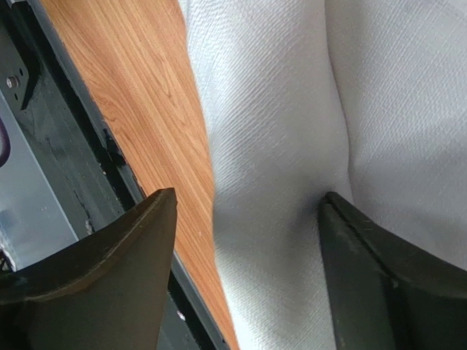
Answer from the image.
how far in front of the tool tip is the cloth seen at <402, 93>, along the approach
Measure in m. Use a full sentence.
The gripper's remaining advance to be level with the cloth seen at <402, 93> is 0.01m.
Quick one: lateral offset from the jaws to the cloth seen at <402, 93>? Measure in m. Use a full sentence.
The sideways correction needed to align the end effector with the cloth seen at <402, 93> is 0.05m to the right.
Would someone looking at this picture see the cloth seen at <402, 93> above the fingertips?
Yes.
